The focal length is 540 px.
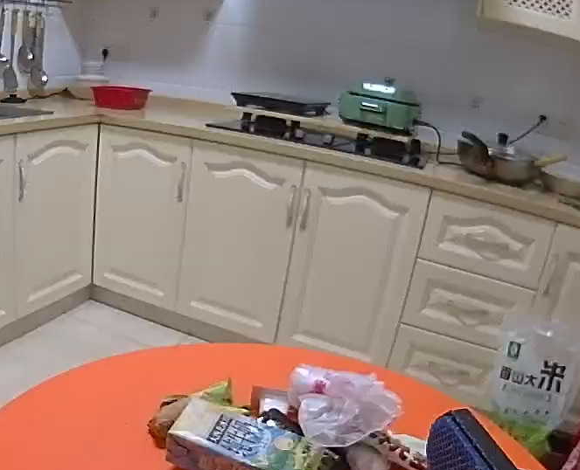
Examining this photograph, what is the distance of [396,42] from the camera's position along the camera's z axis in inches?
70.76

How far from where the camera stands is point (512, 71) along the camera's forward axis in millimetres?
1677

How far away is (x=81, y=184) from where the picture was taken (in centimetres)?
174.0

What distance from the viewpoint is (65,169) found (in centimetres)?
166.0

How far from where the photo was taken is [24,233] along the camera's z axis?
5.088ft

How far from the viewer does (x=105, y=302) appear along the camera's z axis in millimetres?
1919

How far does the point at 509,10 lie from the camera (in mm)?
1489

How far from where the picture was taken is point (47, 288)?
5.542 ft
